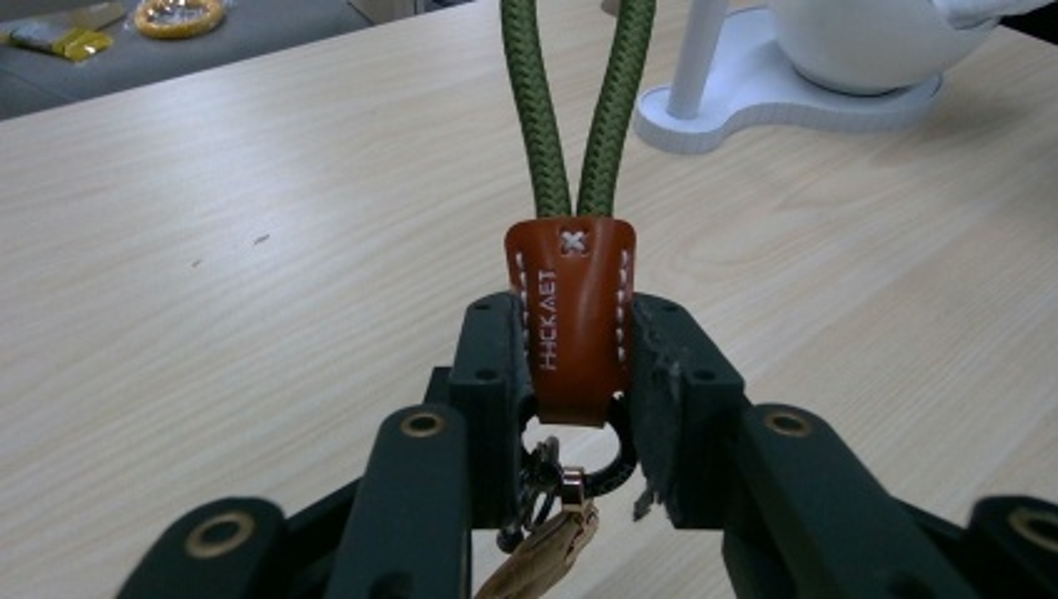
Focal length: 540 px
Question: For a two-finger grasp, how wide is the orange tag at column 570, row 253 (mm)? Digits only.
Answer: 19

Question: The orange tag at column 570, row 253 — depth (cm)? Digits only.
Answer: 9.5

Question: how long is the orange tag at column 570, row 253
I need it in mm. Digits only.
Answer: 36

